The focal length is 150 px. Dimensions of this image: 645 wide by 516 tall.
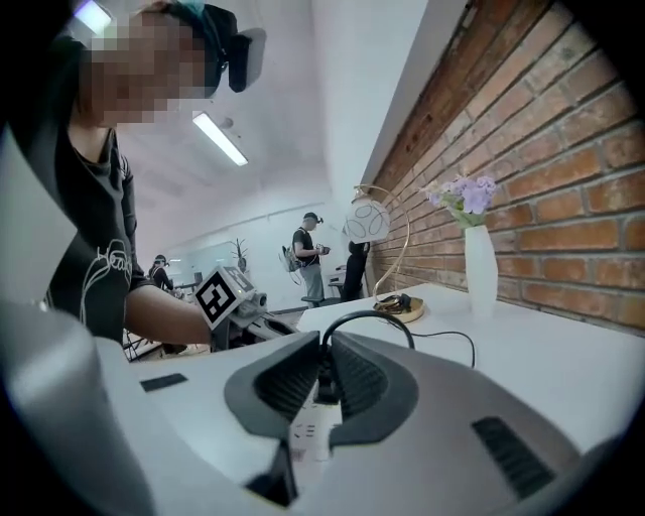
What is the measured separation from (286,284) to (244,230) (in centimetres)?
151.8

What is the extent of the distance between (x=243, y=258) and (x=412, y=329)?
3382 millimetres

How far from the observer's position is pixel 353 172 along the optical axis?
1091 millimetres

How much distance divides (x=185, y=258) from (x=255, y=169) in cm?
283.5

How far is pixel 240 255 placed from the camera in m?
3.06

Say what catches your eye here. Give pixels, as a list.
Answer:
- black plug (324, 386)

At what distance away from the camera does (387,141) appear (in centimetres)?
57.3

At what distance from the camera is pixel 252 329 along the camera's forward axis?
0.601 feet

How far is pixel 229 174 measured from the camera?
3067 mm

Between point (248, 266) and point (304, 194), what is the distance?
1.98 meters

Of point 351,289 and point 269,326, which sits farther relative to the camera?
point 351,289

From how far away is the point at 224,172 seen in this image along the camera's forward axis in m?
2.95

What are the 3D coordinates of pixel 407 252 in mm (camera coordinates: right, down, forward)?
(492, -28, 813)

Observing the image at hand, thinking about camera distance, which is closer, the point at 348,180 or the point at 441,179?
the point at 441,179

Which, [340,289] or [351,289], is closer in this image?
[351,289]

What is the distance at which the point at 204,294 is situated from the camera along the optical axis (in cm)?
18.1

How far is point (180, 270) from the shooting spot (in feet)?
10.28

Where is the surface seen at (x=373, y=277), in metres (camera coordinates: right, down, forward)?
(0.596, 0.238, 1.723)
